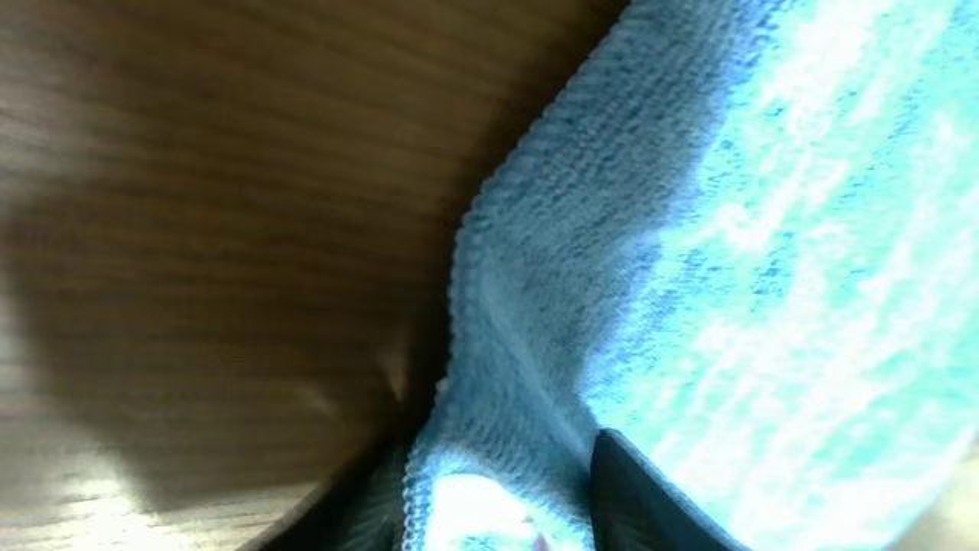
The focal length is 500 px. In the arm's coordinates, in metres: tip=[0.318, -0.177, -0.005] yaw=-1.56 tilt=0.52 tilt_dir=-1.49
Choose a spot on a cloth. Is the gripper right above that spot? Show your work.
Cloth: at (715, 290)
Spot straight below the gripper: (488, 451)
Gap right in the image ≈ 0.059 m
Gap up in the image ≈ 0.020 m
Image right, in the arm's axes = (cos(yaw), sin(yaw)) = (cos(-1.56), sin(-1.56)) = (0.011, -1.000)
Image up, in the arm's axes = (-sin(yaw), cos(yaw)) = (1.000, 0.011)
Move = gap right × image right + gap up × image up = 0.059 × (0.011, -1.000) + 0.020 × (1.000, 0.011) = (0.021, -0.059) m
New position = tip + move = (0.318, -0.177) + (0.021, -0.059) = (0.339, -0.236) m
Distance to move = √(0.021² + (-0.059)²) = 0.063 m
Lined up (within 0.02 m)? 0.063 ≥ 0.02, so no
